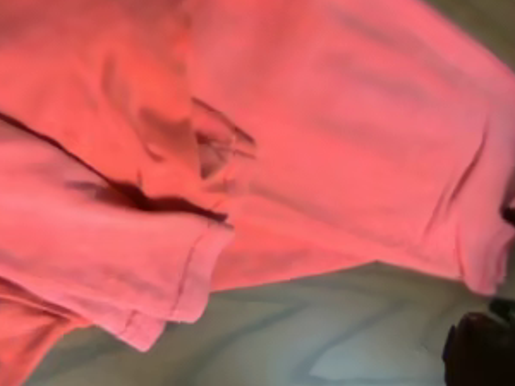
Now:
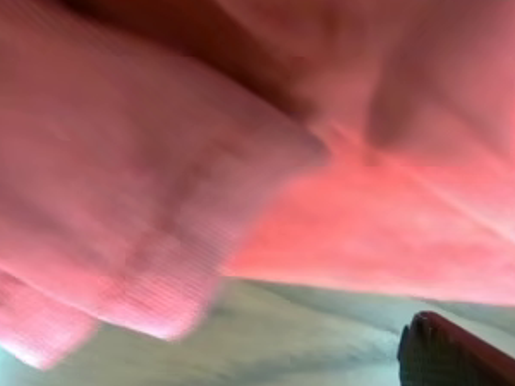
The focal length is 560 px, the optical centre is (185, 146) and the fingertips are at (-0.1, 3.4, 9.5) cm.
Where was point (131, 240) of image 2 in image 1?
[176, 284]
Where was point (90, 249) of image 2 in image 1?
[163, 292]
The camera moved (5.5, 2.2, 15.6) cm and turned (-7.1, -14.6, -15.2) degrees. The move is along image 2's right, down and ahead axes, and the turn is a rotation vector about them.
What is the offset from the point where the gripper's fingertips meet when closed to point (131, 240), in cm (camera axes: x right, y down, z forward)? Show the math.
Match in image 1: (176, 284)
Lens distortion: small
With the camera's turn undone = (176, 284) rotated by (7.1, 14.6, 15.2) degrees = (291, 227)
Parallax in x = 291 - 131 = 160 px
Pixels from centre = 291 - 185 = 106 px
Depth = (focal length * move right - pixels from centre * move ahead) / parallax = (560 * 5.5 - 106 * 15.6) / 160 = (3080 - 1653.6) / 160 = 1426.4 / 160 = 8.9 cm
Right of the camera = (x - centre x) * depth / focal length = (131 - 185) * 8.9 / 560 = -0.9 cm
Down from the camera = (y - centre y) * depth / focal length = (240 - 146) * 8.9 / 560 = 1.5 cm
Offset = (right, down, depth) - fingertips = (-0.9, 1.5, 8.9) - (-0.1, 3.4, 9.5) = (-0.8, -1.9, -0.6) cm
If I closed now, would that point be between the fingertips? no
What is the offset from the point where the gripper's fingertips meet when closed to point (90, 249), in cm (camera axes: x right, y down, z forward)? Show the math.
Match in image 1: (163, 292)
Lens distortion: small
With the camera's turn undone = (163, 292) rotated by (7.1, 14.6, 15.2) degrees = (276, 230)
Parallax in x = 276 - 90 = 186 px
Pixels from centre = 276 - 185 = 91 px
Depth = (focal length * move right - pixels from centre * move ahead) / parallax = (560 * 5.5 - 91 * 15.6) / 186 = (3080 - 1419.6) / 186 = 1660.4 / 186 = 8.9 cm
Right of the camera = (x - centre x) * depth / focal length = (90 - 185) * 8.9 / 560 = -1.5 cm
Down from the camera = (y - centre y) * depth / focal length = (249 - 146) * 8.9 / 560 = 1.6 cm
Offset = (right, down, depth) - fingertips = (-1.5, 1.6, 8.9) - (-0.1, 3.4, 9.5) = (-1.4, -1.8, -0.6) cm
If I closed now, would that point be between the fingertips? maybe
